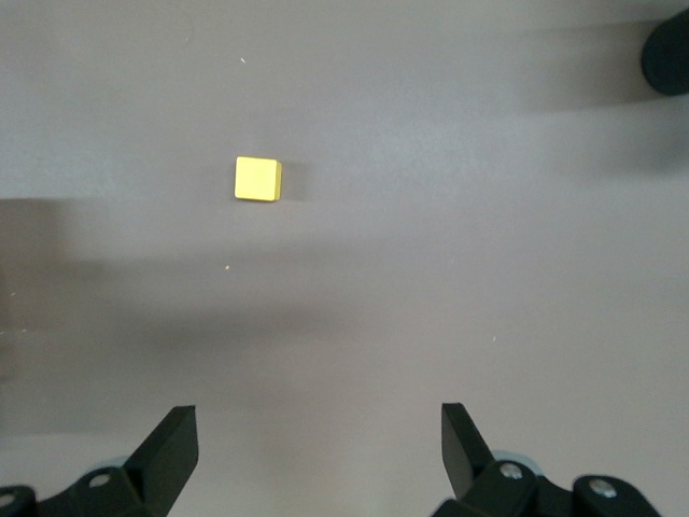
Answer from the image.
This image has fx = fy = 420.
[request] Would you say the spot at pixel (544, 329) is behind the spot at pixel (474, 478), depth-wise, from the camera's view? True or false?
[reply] true
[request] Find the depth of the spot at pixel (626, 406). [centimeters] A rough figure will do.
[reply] 60 cm
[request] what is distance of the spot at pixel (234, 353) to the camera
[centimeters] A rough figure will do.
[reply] 60 cm
